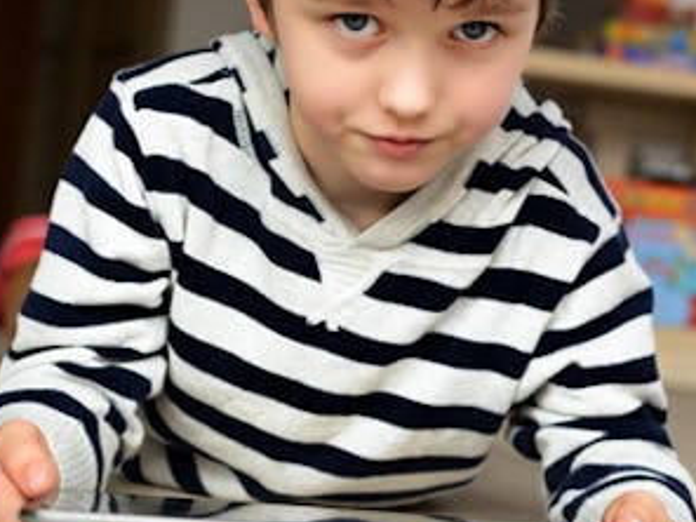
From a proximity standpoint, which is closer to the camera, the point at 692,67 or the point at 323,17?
the point at 323,17

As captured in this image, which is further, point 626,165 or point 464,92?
point 626,165

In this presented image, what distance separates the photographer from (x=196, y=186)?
74 centimetres

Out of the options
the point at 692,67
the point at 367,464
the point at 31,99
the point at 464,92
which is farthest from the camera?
the point at 31,99

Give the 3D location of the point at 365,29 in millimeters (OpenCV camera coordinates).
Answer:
(8, -108, 641)

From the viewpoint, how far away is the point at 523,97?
0.83 metres

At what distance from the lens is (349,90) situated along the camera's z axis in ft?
2.12

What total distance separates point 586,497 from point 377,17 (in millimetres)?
263

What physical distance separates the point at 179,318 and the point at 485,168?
188 millimetres

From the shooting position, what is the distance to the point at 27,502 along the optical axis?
585mm

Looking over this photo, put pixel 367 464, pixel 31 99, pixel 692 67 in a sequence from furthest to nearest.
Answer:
1. pixel 31 99
2. pixel 692 67
3. pixel 367 464

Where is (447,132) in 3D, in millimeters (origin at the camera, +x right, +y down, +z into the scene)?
(47, -61, 653)

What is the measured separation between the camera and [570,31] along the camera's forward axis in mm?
2537

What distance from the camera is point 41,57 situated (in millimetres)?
3594

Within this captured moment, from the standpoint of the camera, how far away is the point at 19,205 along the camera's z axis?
3.59 meters

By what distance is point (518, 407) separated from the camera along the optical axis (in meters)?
0.81

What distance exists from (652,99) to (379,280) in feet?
5.96

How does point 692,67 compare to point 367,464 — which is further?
point 692,67

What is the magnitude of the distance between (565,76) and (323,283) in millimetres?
1603

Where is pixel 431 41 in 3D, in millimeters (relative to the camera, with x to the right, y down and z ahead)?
(38, -101, 631)

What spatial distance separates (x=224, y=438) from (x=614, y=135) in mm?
1815

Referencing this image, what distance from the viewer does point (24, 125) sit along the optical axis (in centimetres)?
358

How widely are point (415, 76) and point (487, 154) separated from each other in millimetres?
151
